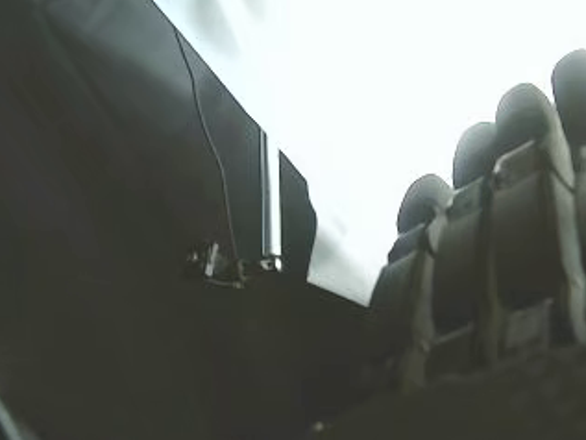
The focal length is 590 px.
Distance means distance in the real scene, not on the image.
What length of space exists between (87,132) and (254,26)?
261 millimetres

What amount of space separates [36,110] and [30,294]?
0.228 metres

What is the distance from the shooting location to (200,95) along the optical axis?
747 millimetres

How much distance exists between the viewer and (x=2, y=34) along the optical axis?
721 mm

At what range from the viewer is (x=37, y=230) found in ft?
2.545

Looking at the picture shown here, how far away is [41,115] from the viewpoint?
757 millimetres

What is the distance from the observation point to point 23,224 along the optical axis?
30.37 inches

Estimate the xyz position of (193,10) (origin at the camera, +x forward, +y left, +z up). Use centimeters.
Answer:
(69.0, 11.4, 24.3)

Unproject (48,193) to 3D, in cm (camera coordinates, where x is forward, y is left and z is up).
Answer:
(77.3, 29.6, 3.5)

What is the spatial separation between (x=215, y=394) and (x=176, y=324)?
0.399 feet

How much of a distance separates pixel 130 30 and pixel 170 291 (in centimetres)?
33.8

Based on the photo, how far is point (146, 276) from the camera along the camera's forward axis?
0.812 m

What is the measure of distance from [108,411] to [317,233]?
0.360 meters

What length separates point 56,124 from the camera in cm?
76.2

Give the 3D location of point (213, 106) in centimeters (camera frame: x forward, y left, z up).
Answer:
(74.7, 9.6, 14.2)

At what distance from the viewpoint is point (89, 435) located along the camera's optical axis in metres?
0.838

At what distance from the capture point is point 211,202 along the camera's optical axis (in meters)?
0.770

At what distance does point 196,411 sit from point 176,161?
1.161 feet
